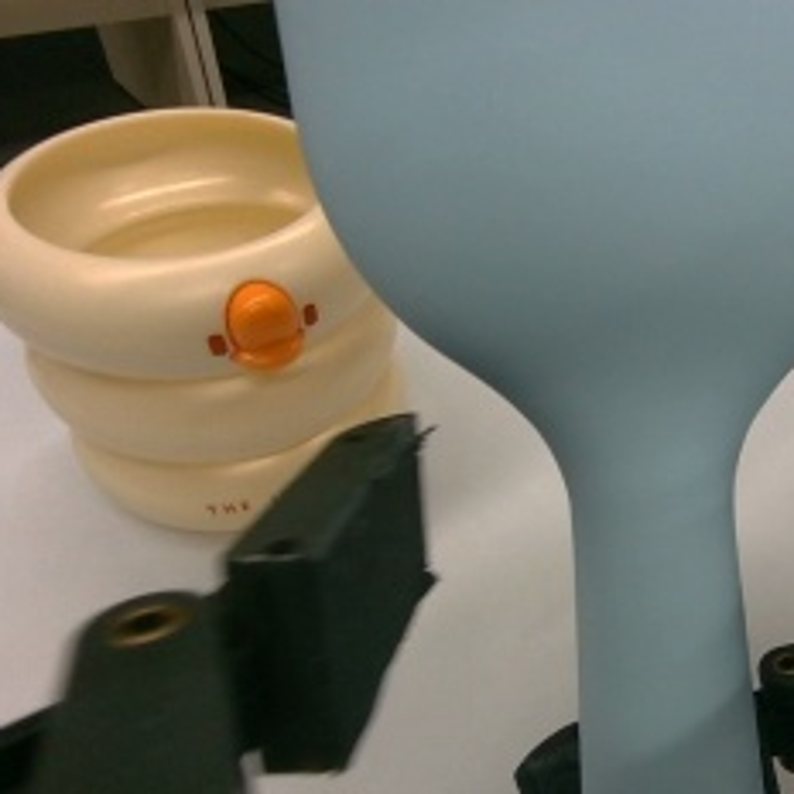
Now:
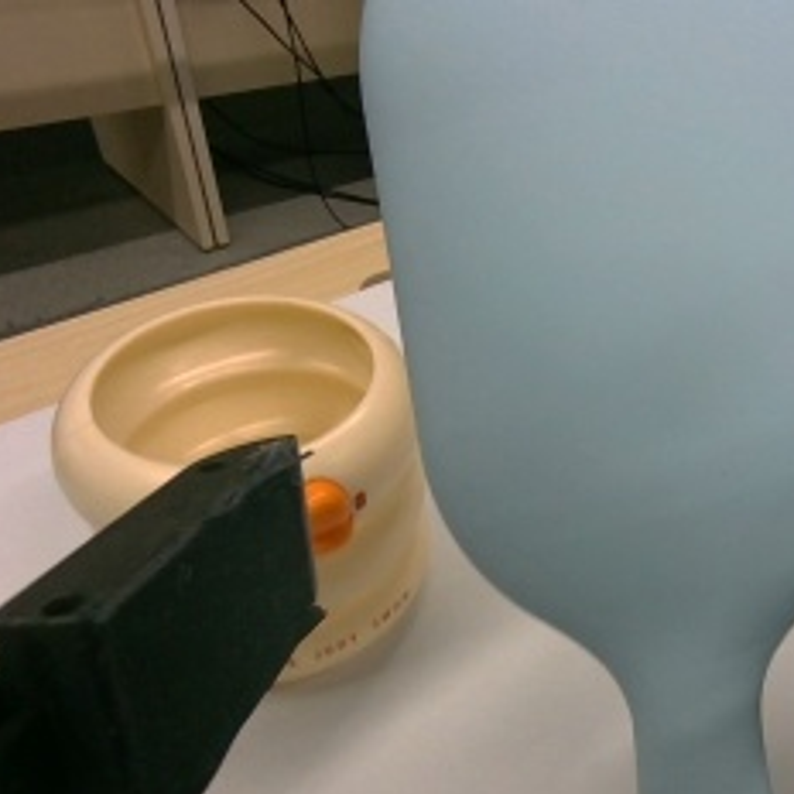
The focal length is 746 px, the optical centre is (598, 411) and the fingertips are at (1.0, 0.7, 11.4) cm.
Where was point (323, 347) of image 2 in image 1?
[287, 176]
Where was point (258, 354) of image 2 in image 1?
[215, 180]
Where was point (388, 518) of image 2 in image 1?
[357, 347]
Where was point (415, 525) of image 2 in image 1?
[389, 357]
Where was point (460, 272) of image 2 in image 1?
out of view
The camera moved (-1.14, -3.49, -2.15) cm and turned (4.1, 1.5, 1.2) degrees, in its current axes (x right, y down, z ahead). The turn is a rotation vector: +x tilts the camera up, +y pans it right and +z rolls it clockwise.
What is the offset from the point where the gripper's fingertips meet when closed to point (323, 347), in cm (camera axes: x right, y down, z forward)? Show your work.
In image 1: (287, 176)
Lens distortion: small
With the camera's turn undone = (287, 176) rotated by (-4.1, -1.5, -1.2) degrees = (266, 238)
Parallax in y = 238 - 347 = -109 px
Pixels from centre = 238 - 411 = -173 px
Depth = (focal length * move down - pixels from centre * move ahead) / parallax = (746 * (-3.49) - (-173) * (-2.15)) / (-109) = (-2603.54 - 371.95) / (-109) = -2975.49 / (-109) = 27.3 cm
Right of the camera = (x - centre x) * depth / focal length = (323 - 598) * 27.3 / 746 = -10.1 cm
Down from the camera = (y - centre y) * depth / focal length = (347 - 411) * 27.3 / 746 = -2.3 cm
From the fingertips = (right, down, depth) - fingertips = (-10.1, -2.3, 27.3) - (1.0, 0.7, 11.4) = (-11.1, -3.0, 15.9) cm
Between the fingers? no
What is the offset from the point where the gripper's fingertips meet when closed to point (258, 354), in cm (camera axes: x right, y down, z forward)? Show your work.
In image 1: (215, 180)
Lens distortion: small
With the camera's turn undone = (215, 180) rotated by (-4.1, -1.5, -1.2) degrees = (193, 243)
Parallax in y = 243 - 354 = -111 px
Pixels from centre = 243 - 411 = -168 px
Depth = (focal length * move down - pixels from centre * move ahead) / parallax = (746 * (-3.49) - (-168) * (-2.15)) / (-111) = (-2603.54 - 361.2) / (-111) = -2964.74 / (-111) = 26.7 cm
Right of the camera = (x - centre x) * depth / focal length = (258 - 598) * 26.7 / 746 = -12.2 cm
Down from the camera = (y - centre y) * depth / focal length = (354 - 411) * 26.7 / 746 = -2.0 cm
From the fingertips = (right, down, depth) - fingertips = (-12.2, -2.0, 26.7) - (1.0, 0.7, 11.4) = (-13.2, -2.7, 15.3) cm
Between the fingers? no
